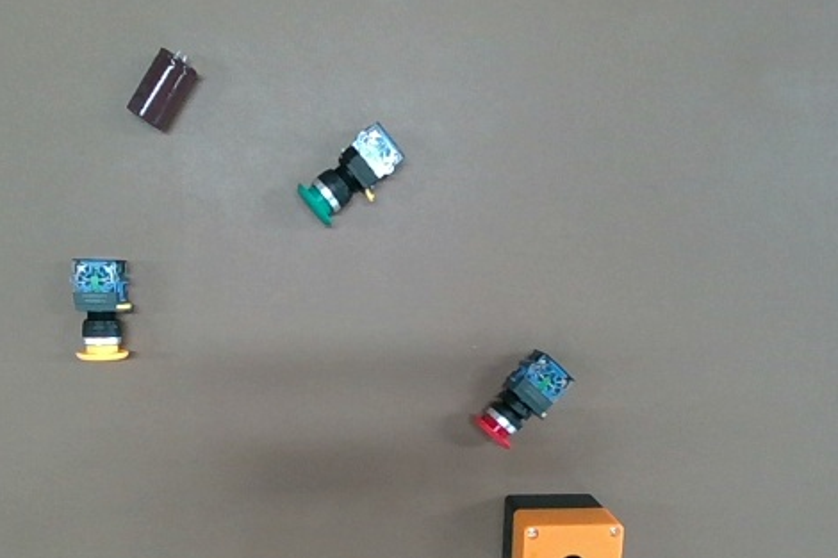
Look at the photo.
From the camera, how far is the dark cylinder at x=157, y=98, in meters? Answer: 0.499 m.
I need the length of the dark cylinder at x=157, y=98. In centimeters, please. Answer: 5.2 cm.
